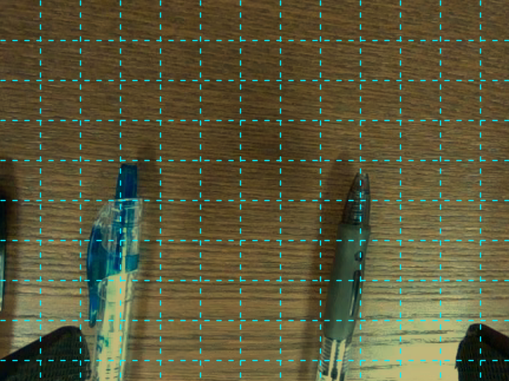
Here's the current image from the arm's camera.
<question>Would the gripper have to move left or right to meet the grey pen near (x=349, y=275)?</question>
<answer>Right.</answer>
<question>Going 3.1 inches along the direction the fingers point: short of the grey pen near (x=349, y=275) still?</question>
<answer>No.</answer>
